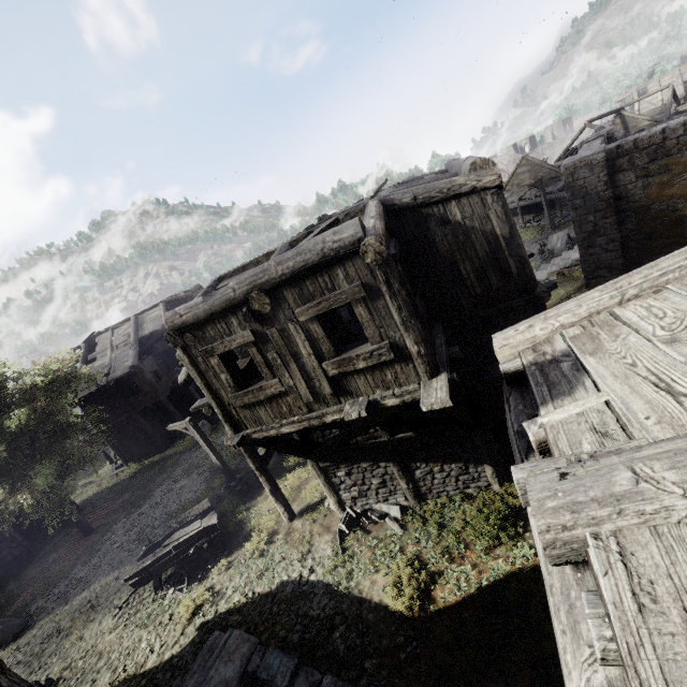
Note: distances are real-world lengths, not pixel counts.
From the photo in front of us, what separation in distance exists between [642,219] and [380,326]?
41.9 feet

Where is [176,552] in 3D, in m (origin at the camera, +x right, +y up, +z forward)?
(-5.83, -7.29, 12.00)

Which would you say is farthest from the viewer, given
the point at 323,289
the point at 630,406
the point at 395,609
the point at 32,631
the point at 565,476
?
the point at 32,631

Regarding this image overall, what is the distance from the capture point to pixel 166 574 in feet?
42.1

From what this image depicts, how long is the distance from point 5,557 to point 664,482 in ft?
99.8

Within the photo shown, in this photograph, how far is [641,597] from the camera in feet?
4.25

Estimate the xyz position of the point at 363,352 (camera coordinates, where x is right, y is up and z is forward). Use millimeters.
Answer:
(357, -164, 6168)

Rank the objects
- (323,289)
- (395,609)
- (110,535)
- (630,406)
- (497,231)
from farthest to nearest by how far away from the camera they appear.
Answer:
1. (110,535)
2. (395,609)
3. (497,231)
4. (323,289)
5. (630,406)

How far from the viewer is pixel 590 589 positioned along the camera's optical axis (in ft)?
5.35

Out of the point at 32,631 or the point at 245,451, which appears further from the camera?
the point at 32,631

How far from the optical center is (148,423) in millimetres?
26078

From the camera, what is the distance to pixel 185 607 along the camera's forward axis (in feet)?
35.3

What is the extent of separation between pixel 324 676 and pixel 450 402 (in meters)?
5.40

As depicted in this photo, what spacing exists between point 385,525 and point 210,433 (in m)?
17.9

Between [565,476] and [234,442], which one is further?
[234,442]

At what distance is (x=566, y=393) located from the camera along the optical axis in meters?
2.56

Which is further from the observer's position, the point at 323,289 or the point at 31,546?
the point at 31,546

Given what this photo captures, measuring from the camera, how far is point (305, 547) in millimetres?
10680

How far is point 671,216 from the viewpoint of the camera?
39.1ft

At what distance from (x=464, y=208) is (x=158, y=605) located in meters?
15.0

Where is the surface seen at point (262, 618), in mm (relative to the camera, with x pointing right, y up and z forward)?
(-2155, -7321, 9133)

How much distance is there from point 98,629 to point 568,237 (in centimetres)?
3536

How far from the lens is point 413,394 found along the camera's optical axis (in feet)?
20.5
